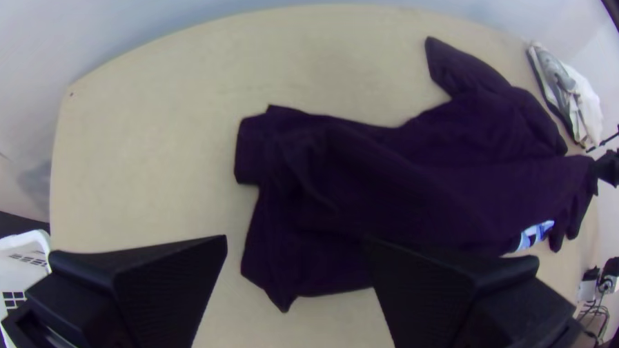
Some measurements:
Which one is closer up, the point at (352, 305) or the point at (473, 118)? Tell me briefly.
It's the point at (352, 305).
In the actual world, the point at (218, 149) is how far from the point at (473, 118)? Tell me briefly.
About 0.280 meters apart.
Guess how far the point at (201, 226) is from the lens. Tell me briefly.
It's roughly 0.190 meters from the lens.
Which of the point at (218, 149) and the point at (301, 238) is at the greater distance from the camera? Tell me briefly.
The point at (218, 149), I'd say.
